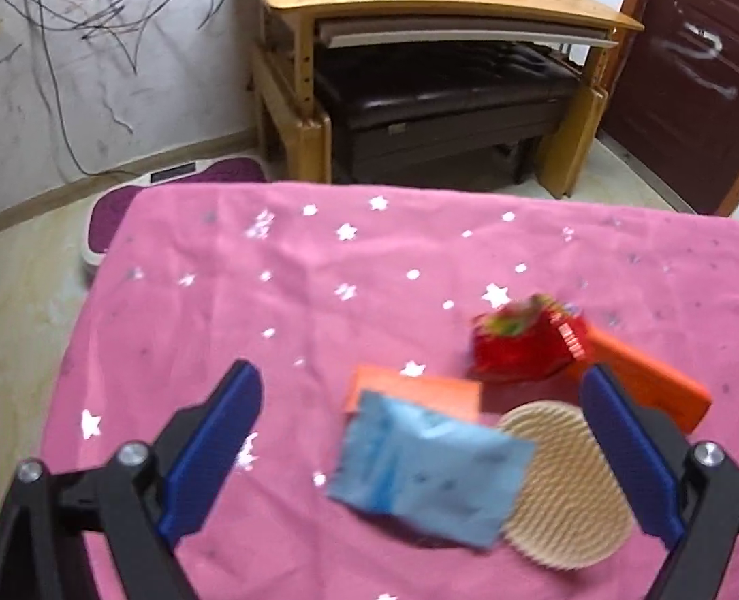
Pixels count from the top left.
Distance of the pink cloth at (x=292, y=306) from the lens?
around 22.4 cm

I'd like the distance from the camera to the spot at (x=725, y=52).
around 97.2 cm

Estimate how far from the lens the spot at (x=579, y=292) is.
around 23.8 cm

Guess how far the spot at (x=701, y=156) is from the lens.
around 128.3 cm

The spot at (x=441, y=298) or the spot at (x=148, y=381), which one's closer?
the spot at (x=148, y=381)

